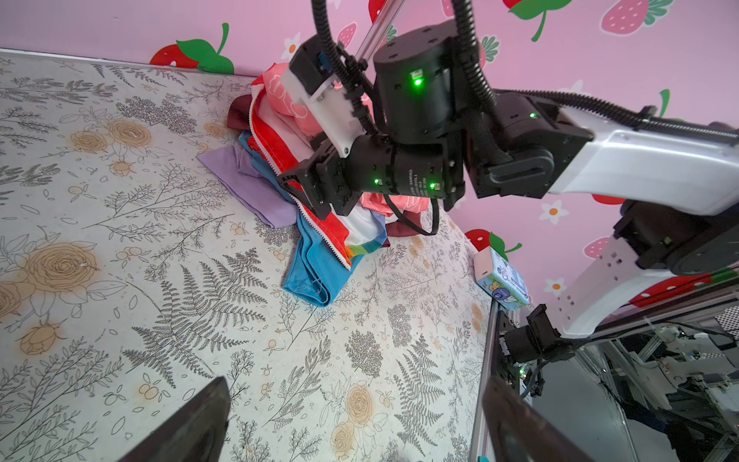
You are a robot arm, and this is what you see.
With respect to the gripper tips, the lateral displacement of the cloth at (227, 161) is 18.7 centimetres left.
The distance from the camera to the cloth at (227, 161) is 37.2 centimetres.
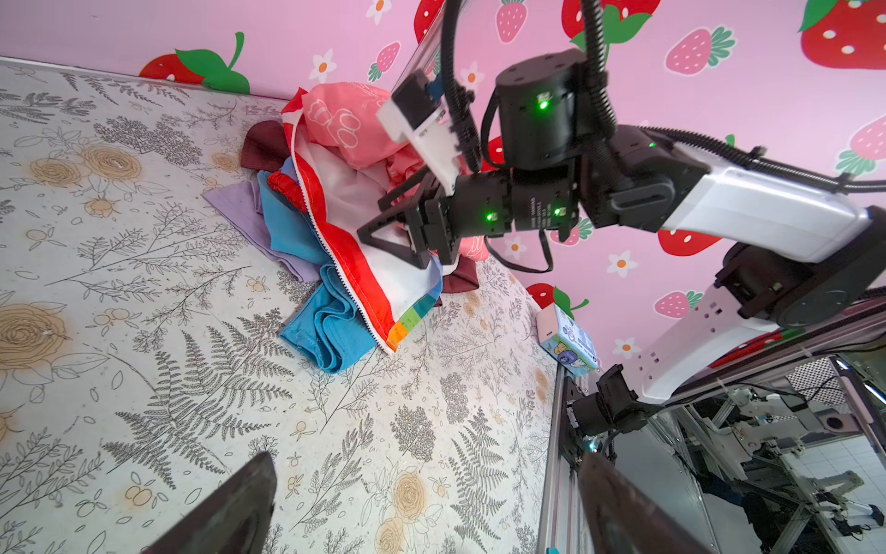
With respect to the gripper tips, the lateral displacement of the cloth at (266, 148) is 21.0 centimetres left.
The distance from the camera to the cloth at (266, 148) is 40.2 centimetres.
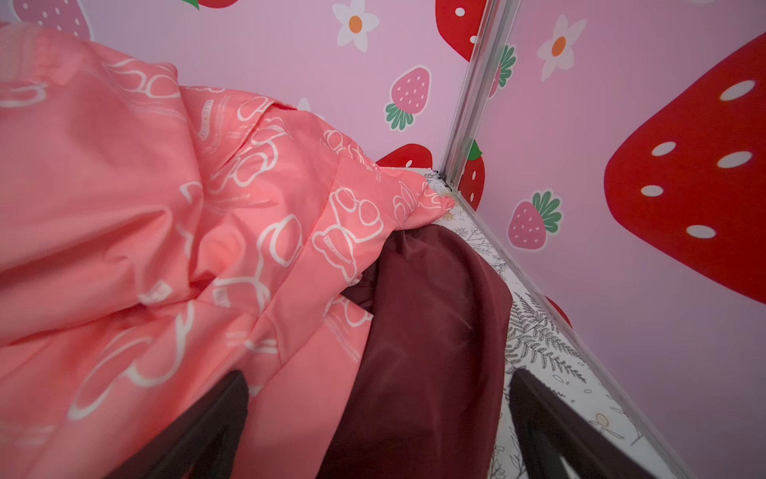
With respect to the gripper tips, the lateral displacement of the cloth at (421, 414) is 2.7 centimetres right.
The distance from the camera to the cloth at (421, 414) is 15.8 centimetres.
